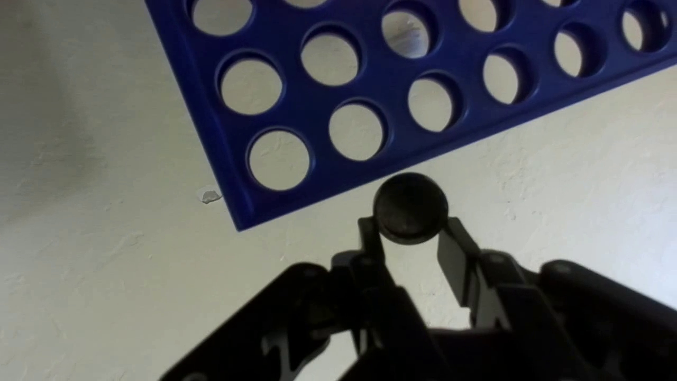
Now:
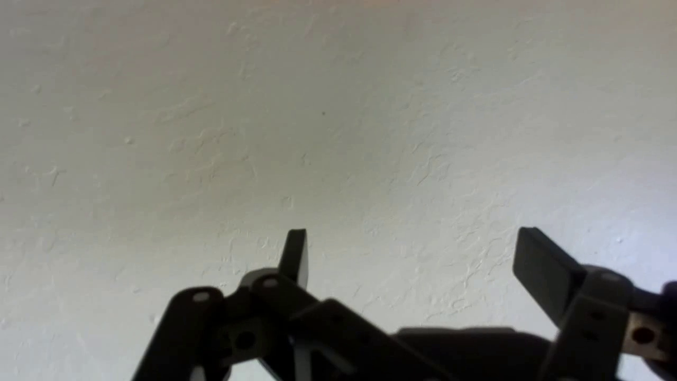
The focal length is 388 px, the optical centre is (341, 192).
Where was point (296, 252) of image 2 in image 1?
on the gripper
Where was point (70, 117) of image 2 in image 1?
out of view
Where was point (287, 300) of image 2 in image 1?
on the gripper
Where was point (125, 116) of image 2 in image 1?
out of view
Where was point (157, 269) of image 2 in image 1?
out of view
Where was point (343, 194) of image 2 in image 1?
out of view
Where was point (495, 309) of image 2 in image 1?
out of view
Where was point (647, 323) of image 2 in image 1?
on the gripper
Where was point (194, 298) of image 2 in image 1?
on the gripper
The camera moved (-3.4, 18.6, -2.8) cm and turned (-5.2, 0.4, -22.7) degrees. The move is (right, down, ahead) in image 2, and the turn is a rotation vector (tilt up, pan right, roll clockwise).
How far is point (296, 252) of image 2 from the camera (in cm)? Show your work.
Same point in image 1: it moves with the camera, so can't triangulate
Depth by eye ≈ 13.6 cm
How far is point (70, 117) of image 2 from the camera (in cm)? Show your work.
Same point in image 1: out of view, so can't triangulate
Depth by eye ≈ 32.0 cm
